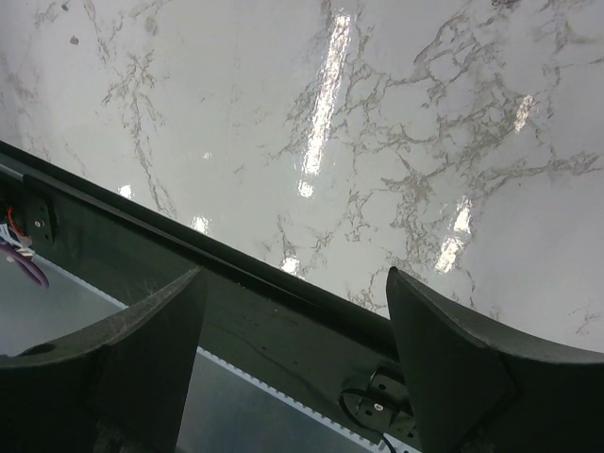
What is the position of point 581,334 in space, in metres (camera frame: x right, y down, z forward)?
(0.188, 0.071, 0.243)

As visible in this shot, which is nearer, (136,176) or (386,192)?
(386,192)

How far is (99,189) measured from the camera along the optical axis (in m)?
0.398

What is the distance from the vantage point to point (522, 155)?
0.215m

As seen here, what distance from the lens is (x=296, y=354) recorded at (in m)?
0.364

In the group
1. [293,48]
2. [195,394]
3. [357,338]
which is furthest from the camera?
[195,394]

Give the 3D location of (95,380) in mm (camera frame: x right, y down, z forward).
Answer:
(-39, 29, 69)

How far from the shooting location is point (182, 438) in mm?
540

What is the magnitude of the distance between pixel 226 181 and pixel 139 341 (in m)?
0.240

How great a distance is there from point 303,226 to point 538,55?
0.618 ft

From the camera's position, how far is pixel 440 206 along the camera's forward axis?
248 mm

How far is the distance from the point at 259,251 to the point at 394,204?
0.133 meters

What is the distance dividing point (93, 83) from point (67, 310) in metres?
0.355

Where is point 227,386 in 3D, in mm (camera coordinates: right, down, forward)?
(-86, 189, 437)

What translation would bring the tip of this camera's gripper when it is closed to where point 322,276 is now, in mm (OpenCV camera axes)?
(21, 21, 166)

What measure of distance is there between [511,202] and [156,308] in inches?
8.51

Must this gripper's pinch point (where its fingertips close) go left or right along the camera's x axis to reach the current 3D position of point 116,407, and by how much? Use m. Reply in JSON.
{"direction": "left", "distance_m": 0.037}

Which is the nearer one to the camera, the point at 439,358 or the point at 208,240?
the point at 439,358

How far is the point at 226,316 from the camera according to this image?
386 millimetres

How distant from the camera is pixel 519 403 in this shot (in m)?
0.060

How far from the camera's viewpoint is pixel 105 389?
7.3 cm

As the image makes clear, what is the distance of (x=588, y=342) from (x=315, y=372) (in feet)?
0.733

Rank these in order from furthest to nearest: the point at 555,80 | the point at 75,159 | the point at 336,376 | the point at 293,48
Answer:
the point at 75,159 > the point at 336,376 > the point at 293,48 > the point at 555,80

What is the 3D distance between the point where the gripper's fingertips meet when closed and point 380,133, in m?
0.139

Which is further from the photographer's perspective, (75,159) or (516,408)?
(75,159)

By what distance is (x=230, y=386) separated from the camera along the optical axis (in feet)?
1.425

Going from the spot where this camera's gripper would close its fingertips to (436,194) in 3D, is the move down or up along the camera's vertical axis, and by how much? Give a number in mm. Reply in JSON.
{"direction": "up", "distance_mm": 43}
